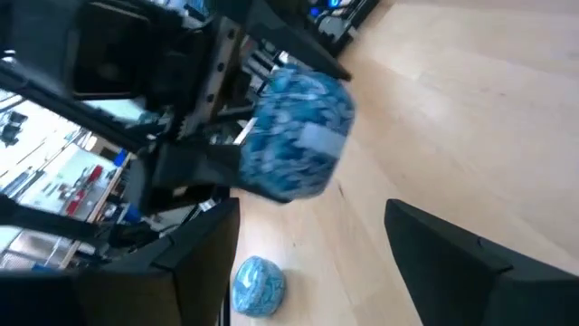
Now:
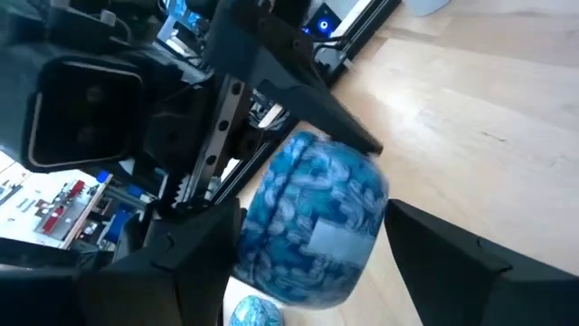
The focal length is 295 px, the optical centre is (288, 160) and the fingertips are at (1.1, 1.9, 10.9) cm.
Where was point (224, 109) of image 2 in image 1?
[221, 52]
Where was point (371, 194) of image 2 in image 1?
[344, 106]
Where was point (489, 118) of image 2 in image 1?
[490, 73]
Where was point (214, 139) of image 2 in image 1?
[213, 78]
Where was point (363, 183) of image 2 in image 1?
[338, 98]
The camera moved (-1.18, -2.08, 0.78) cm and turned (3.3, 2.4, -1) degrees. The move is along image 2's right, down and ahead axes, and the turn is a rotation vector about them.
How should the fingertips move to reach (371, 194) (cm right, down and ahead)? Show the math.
Same point in image 1: (344, 106)
Lens distortion: small
Without the rotation = (344, 106) rotated by (-3.3, -2.4, 1) degrees = (332, 125)
Disparity in y = 125 - 194 = -69 px
Pixels from centre = 125 - 160 = -35 px
Depth = (focal length · move down - pixels from centre · move ahead) / disparity = (295 · (-2.08) - (-35) · 0.78) / (-69) = (-613.6 - (-27.3)) / (-69) = -586.3 / (-69) = 8.5 cm
Right of the camera = (x - centre x) · depth / focal length = (371 - 288) · 8.5 / 295 = 2.4 cm
Down from the camera = (y - centre y) · depth / focal length = (194 - 160) · 8.5 / 295 = 1.0 cm
Offset = (right, down, depth) - fingertips = (2.4, 1.0, 8.5) - (1.1, 1.9, 10.9) = (1.3, -0.9, -2.4) cm
Between the fingers? maybe
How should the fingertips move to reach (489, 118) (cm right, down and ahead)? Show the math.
Same point in image 1: (490, 73)
Lens distortion: small
Without the rotation = (490, 73) rotated by (-3.3, -2.4, 1) degrees = (471, 97)
Disparity in y = 97 - 118 = -21 px
Pixels from centre = 97 - 160 = -63 px
Depth = (focal length · move down - pixels from centre · move ahead) / disparity = (295 · (-2.08) - (-63) · 0.78) / (-21) = (-613.6 - (-49.14)) / (-21) = -564.46 / (-21) = 26.9 cm
Right of the camera ≈ 18.6 cm
Down from the camera ≈ -3.9 cm
Offset = (right, down, depth) - fingertips = (18.6, -3.9, 26.9) - (1.1, 1.9, 10.9) = (17.5, -5.8, 16.0) cm
Between the fingers? no
